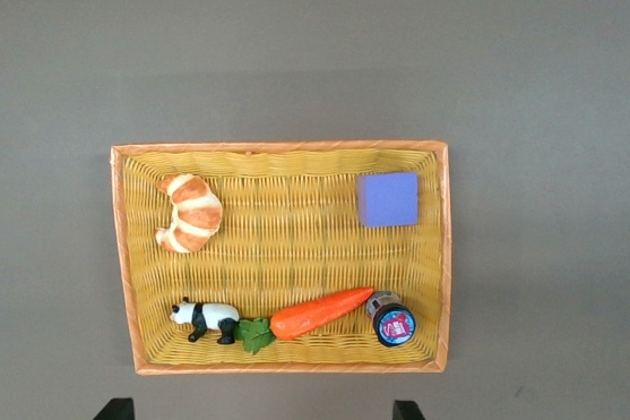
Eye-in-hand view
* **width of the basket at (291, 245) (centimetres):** 27.8
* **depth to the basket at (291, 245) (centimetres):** 58.4
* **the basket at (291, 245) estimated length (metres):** 0.396
